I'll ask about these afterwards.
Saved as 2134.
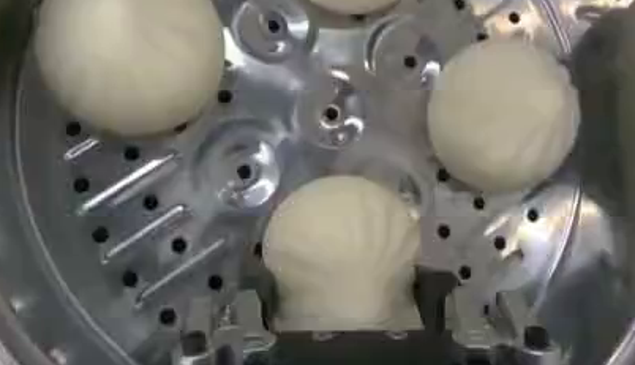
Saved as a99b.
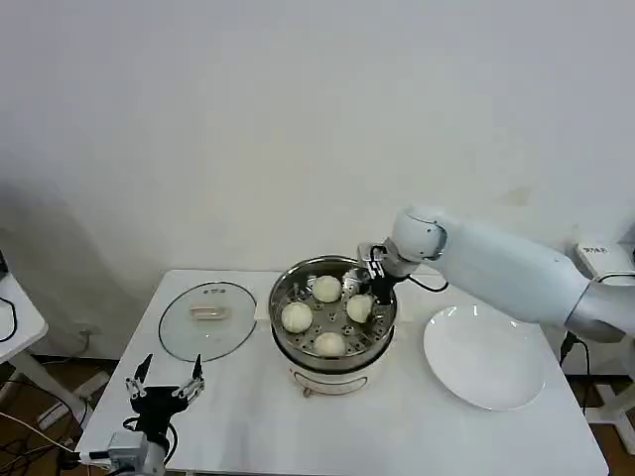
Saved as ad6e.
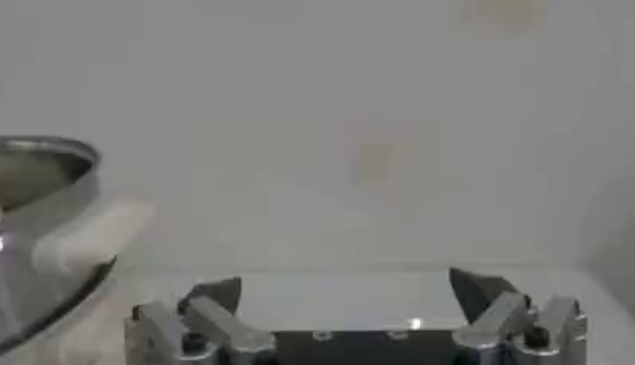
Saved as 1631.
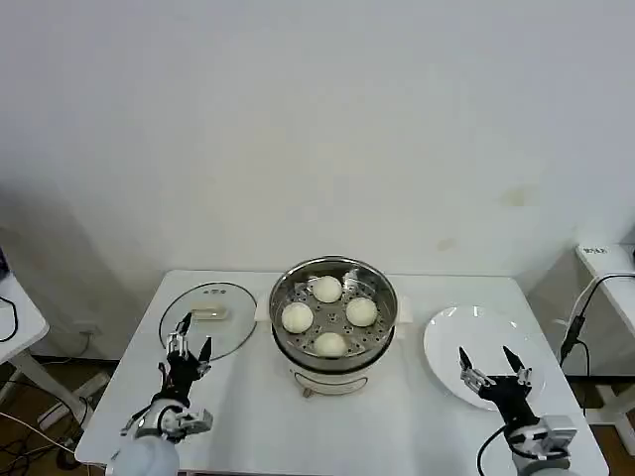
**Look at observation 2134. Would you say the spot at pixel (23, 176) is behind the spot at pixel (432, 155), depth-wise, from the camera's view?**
no

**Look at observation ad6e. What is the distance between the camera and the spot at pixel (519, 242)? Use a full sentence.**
The distance between the camera and the spot at pixel (519, 242) comes out to 25.0 inches.

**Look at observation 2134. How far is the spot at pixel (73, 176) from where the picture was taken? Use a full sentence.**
The scene depth at the spot at pixel (73, 176) is 8.8 inches.

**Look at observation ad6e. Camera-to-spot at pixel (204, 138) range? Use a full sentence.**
The distance between the camera and the spot at pixel (204, 138) comes out to 24.4 inches.

